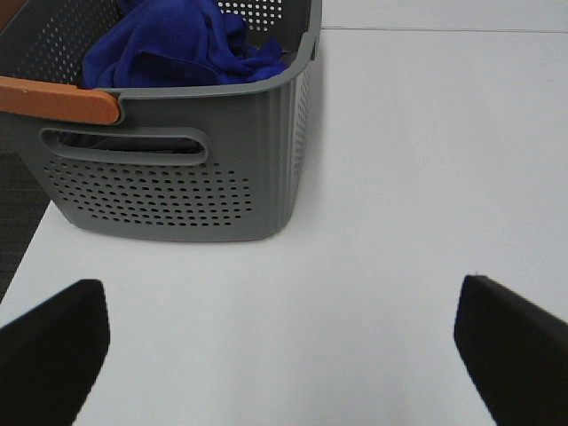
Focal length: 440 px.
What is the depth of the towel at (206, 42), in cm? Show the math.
Physical size ≈ 22.0 cm
Edge pixels: (94, 44), (276, 42)
Size in the image = √((276 - 94)² + (44 - 42)²) = 182 px
Depth = focal length · physical size / size in the image = 440 · 22.0 / 182 = 53.2 cm
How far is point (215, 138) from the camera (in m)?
0.310
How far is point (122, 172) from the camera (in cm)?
34.4
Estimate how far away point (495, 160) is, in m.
0.498
